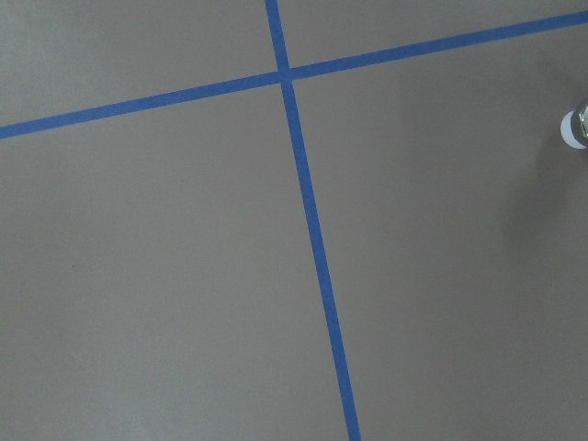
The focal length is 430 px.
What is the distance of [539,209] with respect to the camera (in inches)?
14.12

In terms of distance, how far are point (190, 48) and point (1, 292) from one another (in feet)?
0.873

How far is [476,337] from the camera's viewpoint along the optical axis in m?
0.362

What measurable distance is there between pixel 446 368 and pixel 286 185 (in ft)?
0.682

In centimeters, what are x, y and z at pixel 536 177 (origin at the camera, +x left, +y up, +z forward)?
(-20.4, 3.7, 35.8)

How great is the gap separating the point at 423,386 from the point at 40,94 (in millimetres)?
410

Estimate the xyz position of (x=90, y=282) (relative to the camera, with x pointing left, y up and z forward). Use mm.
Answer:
(175, -52, 366)

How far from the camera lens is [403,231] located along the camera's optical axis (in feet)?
1.184

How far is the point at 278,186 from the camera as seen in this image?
14.24 inches

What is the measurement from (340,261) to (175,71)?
213 mm

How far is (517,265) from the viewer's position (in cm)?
36.0

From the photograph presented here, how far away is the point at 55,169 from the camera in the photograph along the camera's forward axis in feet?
1.195

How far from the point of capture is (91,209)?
0.365m

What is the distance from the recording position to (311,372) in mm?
365

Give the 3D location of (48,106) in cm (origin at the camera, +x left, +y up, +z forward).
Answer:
(21.0, 9.9, 36.3)

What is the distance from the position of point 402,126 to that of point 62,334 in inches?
13.47

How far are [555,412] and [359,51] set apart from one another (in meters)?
0.350

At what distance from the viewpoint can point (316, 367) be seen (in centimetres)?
36.5
